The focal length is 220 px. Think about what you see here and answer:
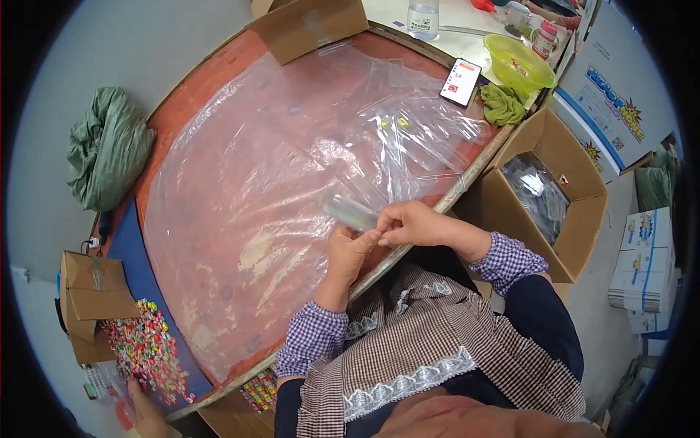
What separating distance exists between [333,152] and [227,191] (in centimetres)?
28.0

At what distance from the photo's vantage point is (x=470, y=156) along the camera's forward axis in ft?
1.336

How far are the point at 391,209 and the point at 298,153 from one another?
0.269 metres

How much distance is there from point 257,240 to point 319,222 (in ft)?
0.483

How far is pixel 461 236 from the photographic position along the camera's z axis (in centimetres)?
28.9

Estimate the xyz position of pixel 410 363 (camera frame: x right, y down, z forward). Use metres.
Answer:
(0.073, 0.174, 0.219)

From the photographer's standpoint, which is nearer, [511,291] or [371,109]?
[511,291]

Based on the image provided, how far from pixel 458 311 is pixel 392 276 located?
0.285 meters

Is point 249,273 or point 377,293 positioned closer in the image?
point 249,273

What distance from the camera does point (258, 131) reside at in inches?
20.37

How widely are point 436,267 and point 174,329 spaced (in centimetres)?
126.9

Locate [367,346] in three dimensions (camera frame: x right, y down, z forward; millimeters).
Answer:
(27, 189, 292)

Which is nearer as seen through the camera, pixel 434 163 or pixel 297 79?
pixel 434 163

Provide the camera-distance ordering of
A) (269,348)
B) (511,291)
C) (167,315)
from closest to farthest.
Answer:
1. (511,291)
2. (269,348)
3. (167,315)

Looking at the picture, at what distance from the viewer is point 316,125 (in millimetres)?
492

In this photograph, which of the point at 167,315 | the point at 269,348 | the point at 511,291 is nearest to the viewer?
the point at 511,291

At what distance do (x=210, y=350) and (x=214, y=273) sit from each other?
0.210 meters

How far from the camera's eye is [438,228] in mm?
295

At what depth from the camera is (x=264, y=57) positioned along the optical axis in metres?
0.596

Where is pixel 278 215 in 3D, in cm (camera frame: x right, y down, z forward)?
(-15.1, -0.6, 46.1)

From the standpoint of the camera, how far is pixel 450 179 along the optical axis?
40.8 centimetres

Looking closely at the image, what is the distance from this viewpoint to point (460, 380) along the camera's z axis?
14.7 centimetres

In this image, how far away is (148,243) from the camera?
1.695 feet
